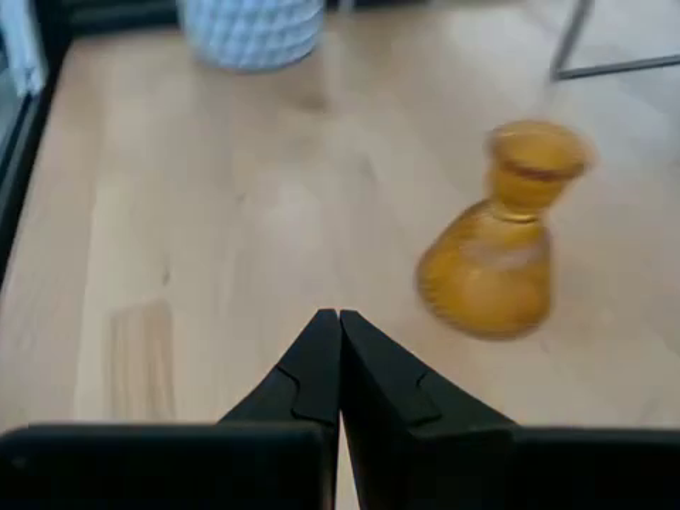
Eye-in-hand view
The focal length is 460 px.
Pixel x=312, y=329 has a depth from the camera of 9.2 centimeters.
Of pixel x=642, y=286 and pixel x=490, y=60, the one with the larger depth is pixel x=490, y=60.
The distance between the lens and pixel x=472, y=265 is 22.3 centimeters.
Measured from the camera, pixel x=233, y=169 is 31.7 centimeters away.
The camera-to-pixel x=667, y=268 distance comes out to 26.8 centimeters.
